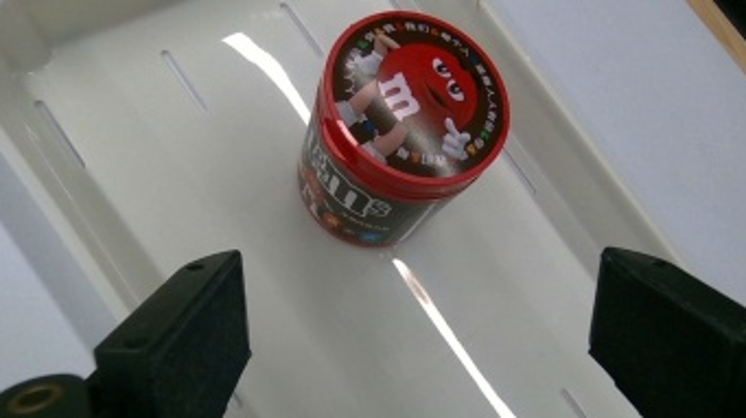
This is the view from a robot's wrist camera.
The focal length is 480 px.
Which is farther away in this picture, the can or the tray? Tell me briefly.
The tray, I'd say.

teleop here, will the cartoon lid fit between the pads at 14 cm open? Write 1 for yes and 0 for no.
1

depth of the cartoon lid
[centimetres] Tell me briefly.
Maybe 15.3 cm.

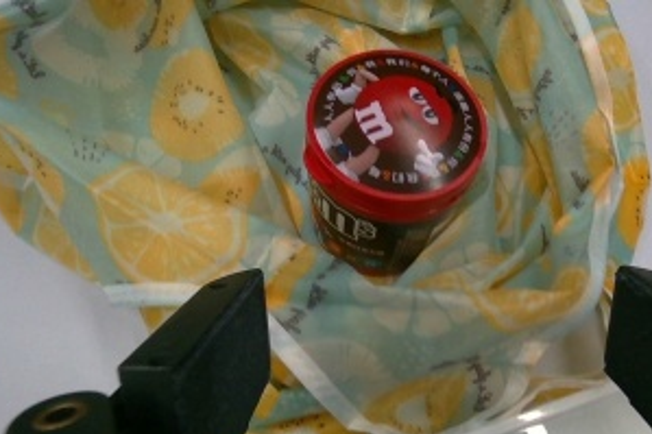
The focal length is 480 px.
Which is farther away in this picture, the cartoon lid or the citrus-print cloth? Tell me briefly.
The citrus-print cloth, I'd say.

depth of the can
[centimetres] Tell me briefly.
Maybe 16.0 cm.

